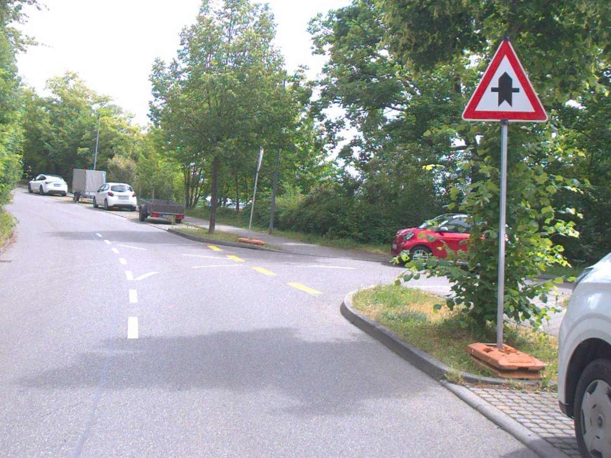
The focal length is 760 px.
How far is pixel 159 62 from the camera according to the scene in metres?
27.1

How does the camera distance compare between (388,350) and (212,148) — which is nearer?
(388,350)

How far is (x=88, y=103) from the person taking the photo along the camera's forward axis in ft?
215

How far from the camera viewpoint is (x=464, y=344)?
8.07 m

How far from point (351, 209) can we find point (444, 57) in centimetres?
1750

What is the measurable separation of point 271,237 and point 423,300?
16.2 m

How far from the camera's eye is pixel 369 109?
2868cm

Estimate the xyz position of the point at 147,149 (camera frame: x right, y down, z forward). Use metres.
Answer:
(-10.87, -5.23, 51.54)

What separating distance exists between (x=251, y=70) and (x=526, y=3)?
683 inches

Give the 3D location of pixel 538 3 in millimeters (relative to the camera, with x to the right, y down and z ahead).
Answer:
(2582, -2393, 8504)

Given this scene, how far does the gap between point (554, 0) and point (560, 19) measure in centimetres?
61

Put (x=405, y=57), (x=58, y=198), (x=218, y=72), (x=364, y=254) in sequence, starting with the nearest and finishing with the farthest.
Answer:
(x=405, y=57) < (x=364, y=254) < (x=218, y=72) < (x=58, y=198)

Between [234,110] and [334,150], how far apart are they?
5.57 meters

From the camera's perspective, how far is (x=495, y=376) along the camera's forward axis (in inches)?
267

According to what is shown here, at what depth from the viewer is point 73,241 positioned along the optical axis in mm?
22540

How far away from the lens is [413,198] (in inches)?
1067

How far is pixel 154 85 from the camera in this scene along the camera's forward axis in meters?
27.3

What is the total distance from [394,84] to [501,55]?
16207 millimetres

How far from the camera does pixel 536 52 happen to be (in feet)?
29.0

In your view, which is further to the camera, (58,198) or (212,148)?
(58,198)

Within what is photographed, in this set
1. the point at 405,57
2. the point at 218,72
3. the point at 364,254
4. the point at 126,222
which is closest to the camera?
the point at 405,57

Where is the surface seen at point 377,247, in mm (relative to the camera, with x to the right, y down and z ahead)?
(2373, 570, 25077)
